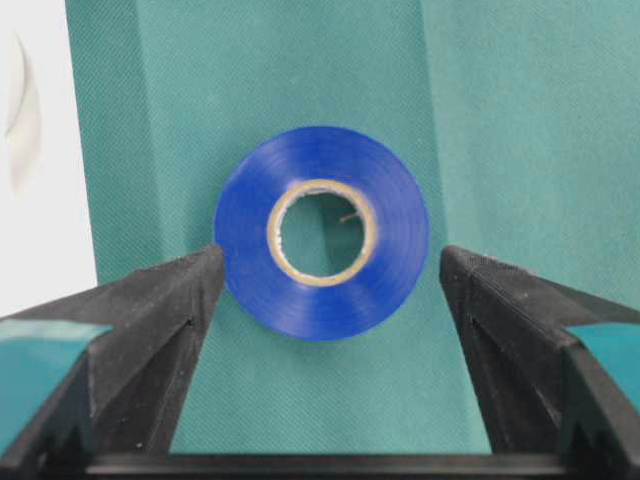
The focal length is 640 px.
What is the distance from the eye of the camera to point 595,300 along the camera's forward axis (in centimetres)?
11.3

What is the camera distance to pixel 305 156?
0.734ft

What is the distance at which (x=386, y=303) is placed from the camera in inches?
8.74

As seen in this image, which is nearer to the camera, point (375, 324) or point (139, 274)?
point (139, 274)

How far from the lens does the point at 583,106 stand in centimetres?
24.4

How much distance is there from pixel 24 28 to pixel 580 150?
0.214 m

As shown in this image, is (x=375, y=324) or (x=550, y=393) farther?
(x=375, y=324)

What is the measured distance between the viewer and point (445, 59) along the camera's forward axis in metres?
0.244

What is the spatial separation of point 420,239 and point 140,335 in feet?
0.413

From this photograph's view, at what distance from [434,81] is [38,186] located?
0.154m

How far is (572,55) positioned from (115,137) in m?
0.175

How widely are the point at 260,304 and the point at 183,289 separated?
0.082 meters

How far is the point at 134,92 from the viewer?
0.795 feet

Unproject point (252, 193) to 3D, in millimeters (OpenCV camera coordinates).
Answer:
(-23, -16, 223)

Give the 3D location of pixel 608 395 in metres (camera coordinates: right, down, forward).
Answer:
(0.039, 0.021, 0.087)

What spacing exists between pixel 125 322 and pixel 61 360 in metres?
0.019

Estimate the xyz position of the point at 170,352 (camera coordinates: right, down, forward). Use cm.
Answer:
(-3.3, 2.5, 14.0)

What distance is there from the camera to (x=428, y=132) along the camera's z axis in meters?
0.243

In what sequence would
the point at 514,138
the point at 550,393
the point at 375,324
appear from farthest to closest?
the point at 514,138, the point at 375,324, the point at 550,393

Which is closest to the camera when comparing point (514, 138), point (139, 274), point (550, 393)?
point (550, 393)

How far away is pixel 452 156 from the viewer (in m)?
0.243

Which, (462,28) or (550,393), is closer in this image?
(550,393)

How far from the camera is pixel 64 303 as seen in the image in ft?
0.382
